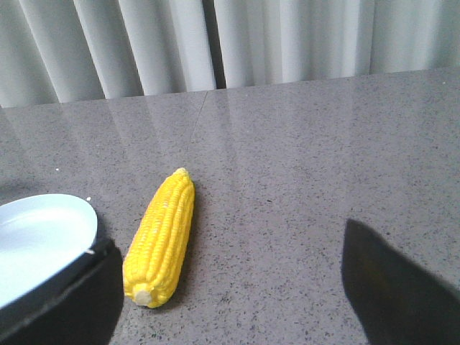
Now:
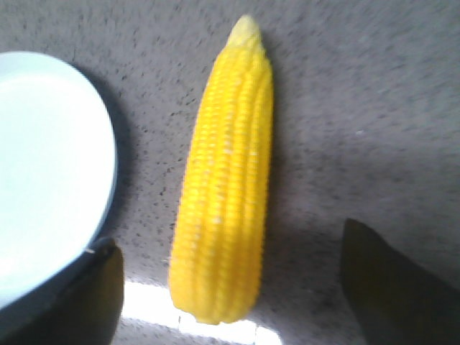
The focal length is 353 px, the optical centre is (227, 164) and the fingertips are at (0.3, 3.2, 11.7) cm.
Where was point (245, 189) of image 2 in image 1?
[173, 223]
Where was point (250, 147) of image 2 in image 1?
[177, 207]
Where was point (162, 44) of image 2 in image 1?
[134, 191]
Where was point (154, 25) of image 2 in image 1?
[130, 184]
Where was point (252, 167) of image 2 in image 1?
[178, 215]
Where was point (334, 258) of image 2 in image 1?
[229, 275]
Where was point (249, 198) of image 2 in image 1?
[175, 227]
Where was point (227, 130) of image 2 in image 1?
[165, 199]
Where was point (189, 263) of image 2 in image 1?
[137, 250]
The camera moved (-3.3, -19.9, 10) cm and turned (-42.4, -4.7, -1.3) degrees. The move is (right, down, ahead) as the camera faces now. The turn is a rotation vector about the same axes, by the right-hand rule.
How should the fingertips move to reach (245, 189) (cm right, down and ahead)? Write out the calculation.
Same point in image 1: (173, 223)
Lens distortion: small
Corrected for the turn = (173, 223) rotated by (42.4, 4.7, 1.3) degrees = (199, -65)
Disparity in y = -65 - 189 = -254 px
Pixels from centre = -65 - 164 = -229 px
Depth = (focal length * move down - pixels from centre * move ahead) / disparity = (353 * (-19.9) - (-229) * 10) / (-254) = (-7024.7 - (-2290)) / (-254) = -4734.7 / (-254) = 18.6 cm
Right of the camera = (x - centre x) * depth / focal length = (245 - 227) * 18.6 / 353 = 0.9 cm
Down from the camera = (y - centre y) * depth / focal length = (189 - 164) * 18.6 / 353 = 1.3 cm
Offset = (right, down, depth) - fingertips = (0.9, 1.3, 18.6) - (0.3, 3.2, 11.7) = (0.6, -1.9, 6.9) cm
Between the fingers? no
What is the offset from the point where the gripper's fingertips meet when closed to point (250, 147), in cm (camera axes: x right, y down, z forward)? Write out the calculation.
Same point in image 1: (177, 207)
Lens distortion: small
Corrected for the turn = (177, 207) rotated by (42.4, 4.7, 1.3) degrees = (202, -88)
Disparity in y = -88 - 147 = -235 px
Pixels from centre = -88 - 164 = -252 px
Depth = (focal length * move down - pixels from centre * move ahead) / disparity = (353 * (-19.9) - (-252) * 10) / (-235) = (-7024.7 - (-2520)) / (-235) = -4504.7 / (-235) = 19.2 cm
Right of the camera = (x - centre x) * depth / focal length = (250 - 227) * 19.2 / 353 = 1.3 cm
Down from the camera = (y - centre y) * depth / focal length = (147 - 164) * 19.2 / 353 = -0.9 cm
Offset = (right, down, depth) - fingertips = (1.3, -0.9, 19.2) - (0.3, 3.2, 11.7) = (1.0, -4.1, 7.5) cm
Between the fingers? no
